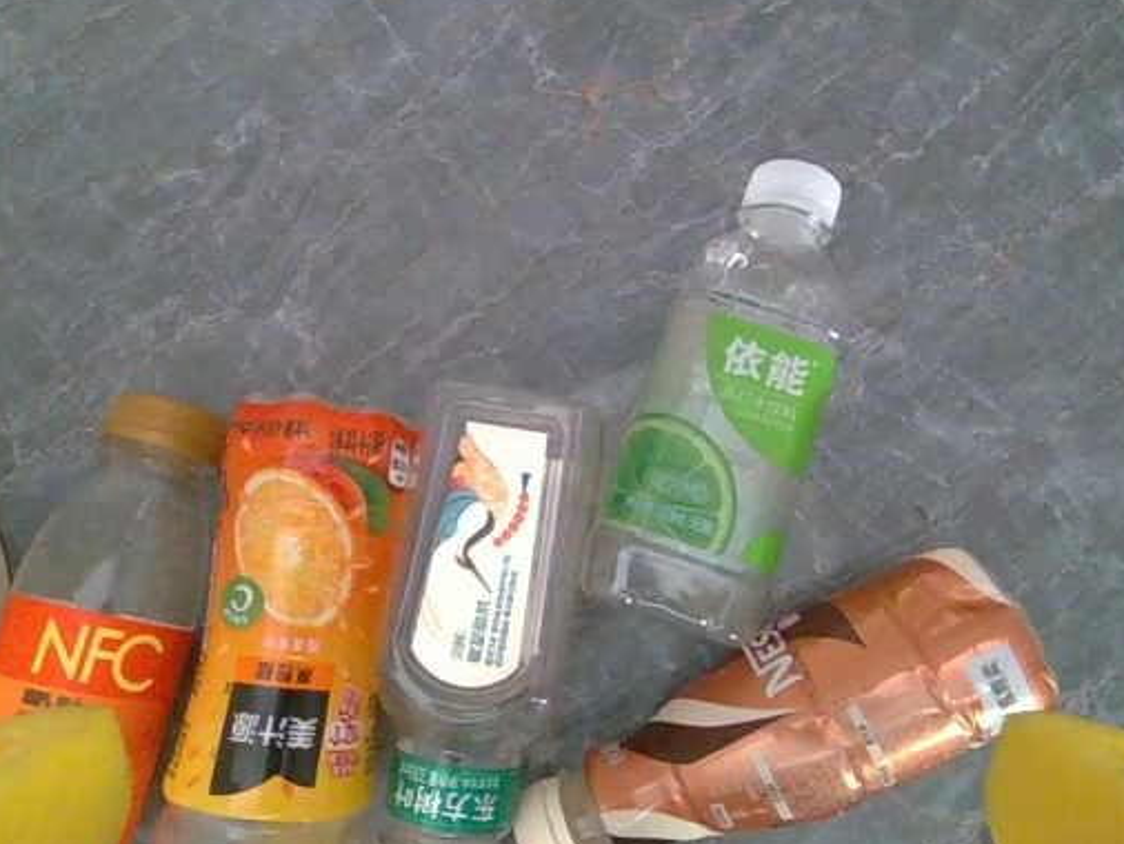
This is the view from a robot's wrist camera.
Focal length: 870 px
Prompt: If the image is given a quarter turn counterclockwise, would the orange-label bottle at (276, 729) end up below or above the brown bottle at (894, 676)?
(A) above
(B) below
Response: B

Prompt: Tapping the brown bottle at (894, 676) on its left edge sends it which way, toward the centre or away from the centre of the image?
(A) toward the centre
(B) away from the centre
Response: B

